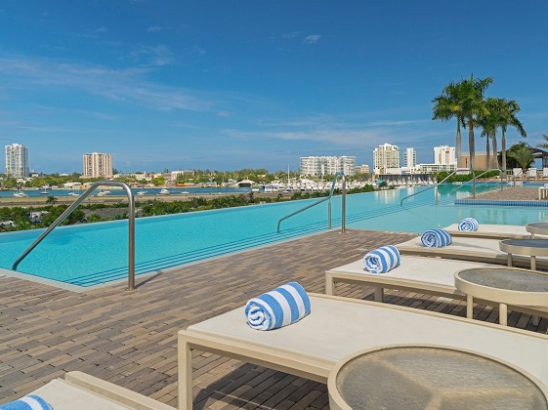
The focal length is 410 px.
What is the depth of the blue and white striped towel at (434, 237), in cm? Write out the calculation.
Endpoints: (420, 240), (452, 237)
True size ~ 34.9 cm
Size in pixels = sqrt((452 - 420)**2 + (240 - 237)**2) = 32 px
Depth = focal length * true size / size in pixels = 410 * 34.9 / 32 = 447.2 cm
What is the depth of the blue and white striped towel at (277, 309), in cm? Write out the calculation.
Endpoints: (246, 321), (308, 296)
True size ~ 34.9 cm
Size in pixels = sqrt((308 - 246)**2 + (321 - 296)**2) = 67 px
Depth = focal length * true size / size in pixels = 410 * 34.9 / 67 = 213.6 cm
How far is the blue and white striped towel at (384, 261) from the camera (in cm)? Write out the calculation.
Endpoints: (363, 258), (401, 258)
True size ~ 31.3 cm
Size in pixels = 401 - 363 = 38 px
Depth = focal length * true size / size in pixels = 410 * 31.3 / 38 = 337.7 cm
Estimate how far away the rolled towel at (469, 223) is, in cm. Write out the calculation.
Endpoints: (457, 224), (478, 224)
True size ~ 27.9 cm
Size in pixels = 478 - 457 = 21 px
Depth = focal length * true size / size in pixels = 410 * 27.9 / 21 = 544.7 cm
